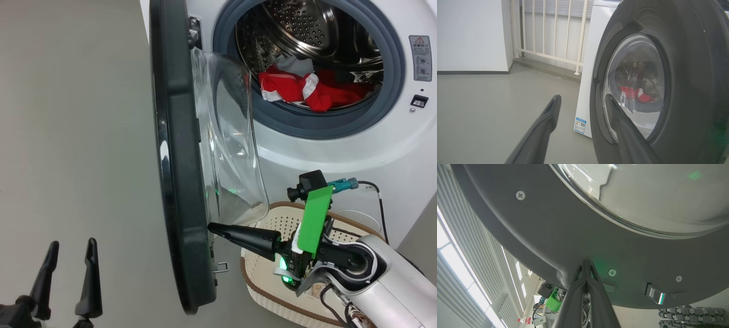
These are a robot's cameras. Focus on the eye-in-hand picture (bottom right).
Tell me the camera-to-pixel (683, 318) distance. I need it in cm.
That's 31.5 centimetres.
